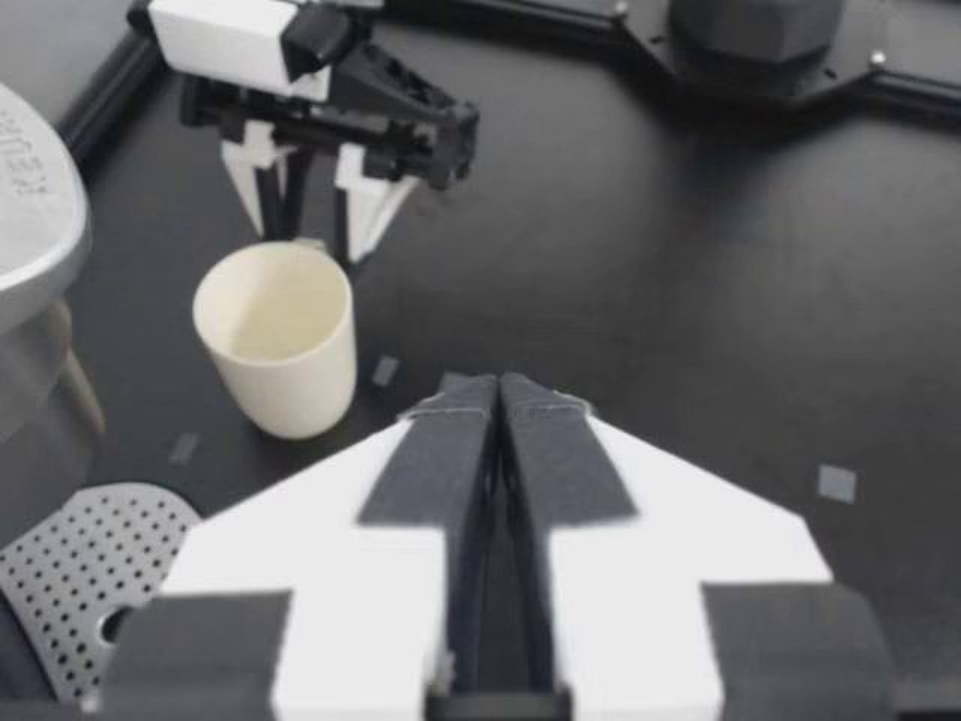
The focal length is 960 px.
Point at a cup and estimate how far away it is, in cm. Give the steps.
Location: (275, 304)
Edge pixels: (243, 250), (334, 424)
Apparent span = sqrt((334 - 243)^2 + (424 - 250)^2) = 196 px
True span: about 10.2 cm
Distance from the camera = focal length * true span / apparent span = 960 * 10.2 / 196 = 50.0 cm
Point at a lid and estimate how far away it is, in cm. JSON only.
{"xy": [45, 217], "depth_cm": 22.7}
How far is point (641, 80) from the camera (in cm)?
66.3
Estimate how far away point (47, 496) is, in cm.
28.0
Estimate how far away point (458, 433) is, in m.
0.10
